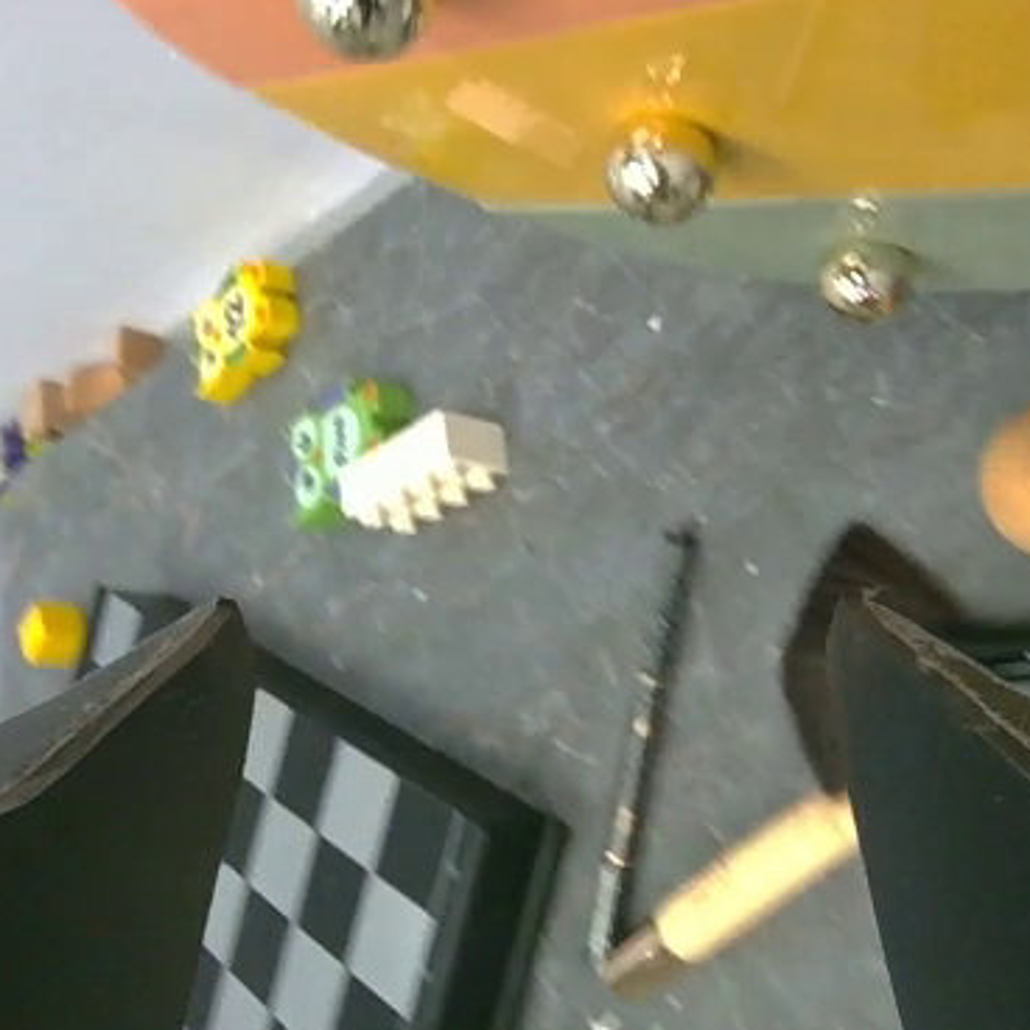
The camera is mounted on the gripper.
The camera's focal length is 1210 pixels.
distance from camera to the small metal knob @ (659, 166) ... 23.1 centimetres
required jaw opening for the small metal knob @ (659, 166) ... 2.0 centimetres
